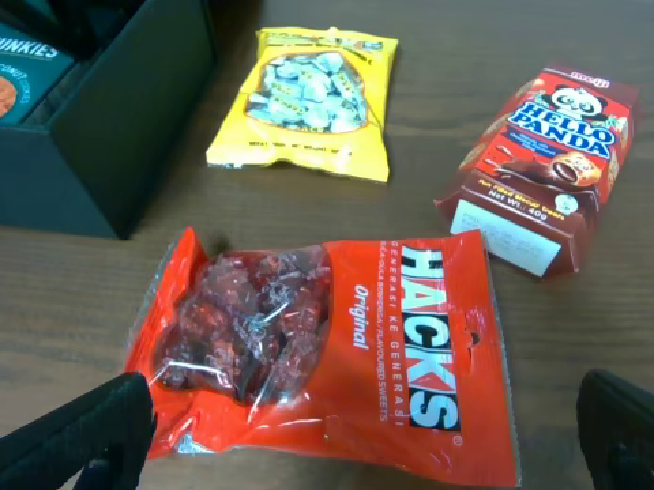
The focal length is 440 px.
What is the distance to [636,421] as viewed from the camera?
0.070m

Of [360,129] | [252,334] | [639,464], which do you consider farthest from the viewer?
[360,129]

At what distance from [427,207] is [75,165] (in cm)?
18.4

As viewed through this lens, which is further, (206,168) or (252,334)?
(206,168)

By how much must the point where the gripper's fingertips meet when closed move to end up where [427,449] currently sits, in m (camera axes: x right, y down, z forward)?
(0.031, 0.042, 0.067)

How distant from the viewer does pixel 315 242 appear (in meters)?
0.250

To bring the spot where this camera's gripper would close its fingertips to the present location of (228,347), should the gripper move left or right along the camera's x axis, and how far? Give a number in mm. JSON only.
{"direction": "left", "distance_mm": 46}

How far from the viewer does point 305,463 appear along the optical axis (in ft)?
0.609

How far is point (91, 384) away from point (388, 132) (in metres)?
0.225

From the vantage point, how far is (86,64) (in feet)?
0.890

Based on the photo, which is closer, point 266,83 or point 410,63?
point 266,83

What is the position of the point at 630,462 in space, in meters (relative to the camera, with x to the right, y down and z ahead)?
(0.053, 0.038, 0.073)

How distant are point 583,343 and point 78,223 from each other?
0.886 feet

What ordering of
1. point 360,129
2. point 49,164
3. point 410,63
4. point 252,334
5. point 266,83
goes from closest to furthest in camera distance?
point 252,334, point 49,164, point 360,129, point 266,83, point 410,63

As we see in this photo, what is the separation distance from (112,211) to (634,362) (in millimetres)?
276

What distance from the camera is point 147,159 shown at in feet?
0.889

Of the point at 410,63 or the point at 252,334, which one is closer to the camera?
the point at 252,334

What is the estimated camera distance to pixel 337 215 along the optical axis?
0.261 meters

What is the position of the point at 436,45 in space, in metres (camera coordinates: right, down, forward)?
(0.092, -0.167, 0.362)

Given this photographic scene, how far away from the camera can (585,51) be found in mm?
355

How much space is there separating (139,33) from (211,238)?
11.8cm

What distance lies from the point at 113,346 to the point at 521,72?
33.8 centimetres

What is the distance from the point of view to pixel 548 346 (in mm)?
210

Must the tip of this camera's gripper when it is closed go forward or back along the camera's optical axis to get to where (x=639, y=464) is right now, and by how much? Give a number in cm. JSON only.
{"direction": "back", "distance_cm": 2.5}

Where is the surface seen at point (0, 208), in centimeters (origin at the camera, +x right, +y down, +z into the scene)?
(-17.3, -1.9, 24.7)

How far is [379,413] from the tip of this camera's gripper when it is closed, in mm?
78

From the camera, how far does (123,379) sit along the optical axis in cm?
9.1
